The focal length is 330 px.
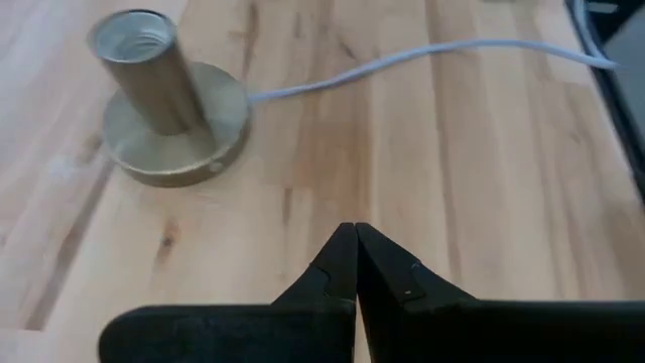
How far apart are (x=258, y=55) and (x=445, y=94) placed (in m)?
0.157

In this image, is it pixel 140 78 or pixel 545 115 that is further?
pixel 545 115

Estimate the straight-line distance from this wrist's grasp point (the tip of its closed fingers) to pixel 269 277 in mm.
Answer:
98

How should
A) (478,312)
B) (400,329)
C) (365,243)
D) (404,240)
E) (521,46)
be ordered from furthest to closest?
(521,46), (404,240), (365,243), (400,329), (478,312)

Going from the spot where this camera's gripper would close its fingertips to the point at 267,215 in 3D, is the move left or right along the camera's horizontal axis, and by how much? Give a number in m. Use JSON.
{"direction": "left", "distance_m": 0.047}

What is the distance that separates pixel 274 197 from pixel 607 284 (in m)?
0.214

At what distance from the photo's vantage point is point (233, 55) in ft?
0.888

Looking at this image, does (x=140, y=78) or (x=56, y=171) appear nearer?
(x=140, y=78)

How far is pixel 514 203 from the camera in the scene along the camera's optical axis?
22.1 centimetres

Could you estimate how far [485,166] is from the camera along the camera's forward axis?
233 millimetres

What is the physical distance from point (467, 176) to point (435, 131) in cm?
4.2

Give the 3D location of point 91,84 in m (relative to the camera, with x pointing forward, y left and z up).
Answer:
(0.250, 0.181, 0.078)

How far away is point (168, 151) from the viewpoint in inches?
8.33

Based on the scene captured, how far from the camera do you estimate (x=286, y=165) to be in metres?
0.226

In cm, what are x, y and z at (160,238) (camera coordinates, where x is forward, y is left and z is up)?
(19.8, 10.1, -3.3)

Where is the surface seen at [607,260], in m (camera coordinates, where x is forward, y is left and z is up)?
(0.205, -0.179, -0.048)

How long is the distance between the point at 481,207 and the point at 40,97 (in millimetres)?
329

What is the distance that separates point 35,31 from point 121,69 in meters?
0.192

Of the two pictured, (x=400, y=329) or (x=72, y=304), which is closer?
(x=400, y=329)

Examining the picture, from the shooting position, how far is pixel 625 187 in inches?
9.09

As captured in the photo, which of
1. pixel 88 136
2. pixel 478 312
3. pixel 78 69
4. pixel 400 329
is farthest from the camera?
pixel 78 69

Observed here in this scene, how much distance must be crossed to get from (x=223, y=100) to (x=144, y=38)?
0.067m

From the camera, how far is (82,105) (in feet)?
0.789

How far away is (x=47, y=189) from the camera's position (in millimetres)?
209

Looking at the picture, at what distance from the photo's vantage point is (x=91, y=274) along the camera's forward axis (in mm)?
187

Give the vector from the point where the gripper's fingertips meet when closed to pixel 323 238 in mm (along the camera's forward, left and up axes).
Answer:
(94, 11, -14)

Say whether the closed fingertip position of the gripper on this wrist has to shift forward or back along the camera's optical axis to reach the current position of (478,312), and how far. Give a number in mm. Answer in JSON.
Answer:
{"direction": "back", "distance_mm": 73}
